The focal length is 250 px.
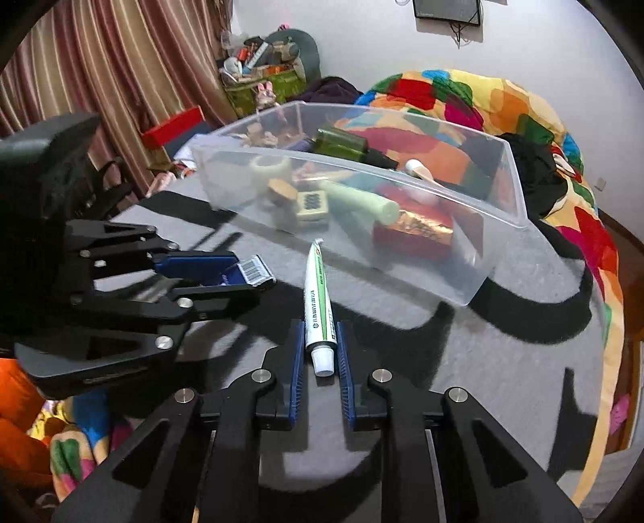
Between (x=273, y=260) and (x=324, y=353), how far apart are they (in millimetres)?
90

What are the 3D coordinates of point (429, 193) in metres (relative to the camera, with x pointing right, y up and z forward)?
(0.052, 0.034, 0.104)

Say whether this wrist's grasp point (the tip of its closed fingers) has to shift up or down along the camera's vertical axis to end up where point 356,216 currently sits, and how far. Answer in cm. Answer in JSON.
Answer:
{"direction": "up", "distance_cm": 6.6}

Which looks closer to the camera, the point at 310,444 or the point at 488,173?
the point at 310,444

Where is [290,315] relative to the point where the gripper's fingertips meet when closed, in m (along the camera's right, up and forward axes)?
(-0.017, 0.007, 0.018)

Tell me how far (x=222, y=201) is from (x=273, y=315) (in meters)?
0.141

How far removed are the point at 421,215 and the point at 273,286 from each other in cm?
10.3

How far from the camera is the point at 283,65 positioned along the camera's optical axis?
1.352m

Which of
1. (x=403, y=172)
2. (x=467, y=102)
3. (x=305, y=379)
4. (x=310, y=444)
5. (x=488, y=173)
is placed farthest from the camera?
(x=467, y=102)

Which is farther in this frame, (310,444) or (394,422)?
(310,444)

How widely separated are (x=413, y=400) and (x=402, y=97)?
0.818m

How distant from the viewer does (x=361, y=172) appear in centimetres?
11.9

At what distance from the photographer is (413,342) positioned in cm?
12.8

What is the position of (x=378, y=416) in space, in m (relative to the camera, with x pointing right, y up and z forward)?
(0.019, -0.046, 0.064)

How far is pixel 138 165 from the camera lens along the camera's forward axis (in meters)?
1.309

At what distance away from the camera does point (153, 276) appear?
183mm

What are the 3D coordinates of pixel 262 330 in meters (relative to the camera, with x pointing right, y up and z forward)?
(-0.032, -0.037, 0.141)

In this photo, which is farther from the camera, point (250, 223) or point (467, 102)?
point (467, 102)

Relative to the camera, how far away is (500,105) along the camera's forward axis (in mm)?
487

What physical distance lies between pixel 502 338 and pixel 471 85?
0.836 metres

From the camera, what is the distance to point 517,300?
0.134m

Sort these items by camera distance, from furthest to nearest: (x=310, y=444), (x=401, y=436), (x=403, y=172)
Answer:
(x=403, y=172) > (x=310, y=444) > (x=401, y=436)

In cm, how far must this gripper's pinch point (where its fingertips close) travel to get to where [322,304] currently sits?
1.7

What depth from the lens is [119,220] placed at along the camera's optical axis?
0.263 metres

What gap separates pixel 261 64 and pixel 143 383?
6.527 ft

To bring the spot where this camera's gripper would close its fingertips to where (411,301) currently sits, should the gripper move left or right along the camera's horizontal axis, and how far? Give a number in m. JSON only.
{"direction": "right", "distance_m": 0.058}

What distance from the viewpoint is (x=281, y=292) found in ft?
0.525
